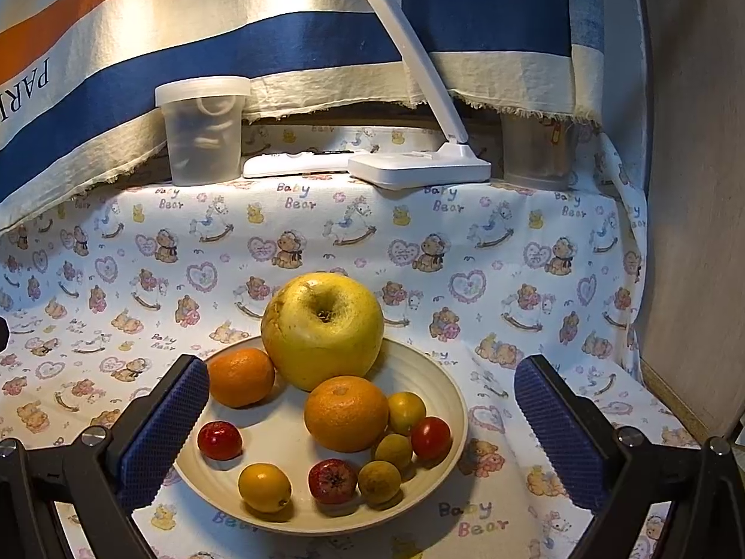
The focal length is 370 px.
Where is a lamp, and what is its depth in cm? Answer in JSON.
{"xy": [454, 164], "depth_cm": 32.6}
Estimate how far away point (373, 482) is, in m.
0.163
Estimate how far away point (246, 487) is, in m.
0.154
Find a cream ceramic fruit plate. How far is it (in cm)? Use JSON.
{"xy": [271, 426], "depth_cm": 22.6}
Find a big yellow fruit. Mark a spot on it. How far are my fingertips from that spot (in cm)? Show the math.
Where the fingertips would meet: at (366, 352), depth ≈ 12.9 cm
Big yellow fruit: at (321, 329), depth ≈ 23.5 cm
Forward = object depth − fingertip depth = 23.5 − 12.9 = 10.6 cm
Right of the fingertips ≈ -2.9 cm
Down from the fingertips ≈ 1.4 cm
Distance = √(forward² + right² + down²) = √(10.6² + (-2.9)² + 1.4²) = 11.1 cm
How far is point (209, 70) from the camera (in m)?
0.369
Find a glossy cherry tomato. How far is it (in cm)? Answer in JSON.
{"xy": [218, 440], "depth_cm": 18.8}
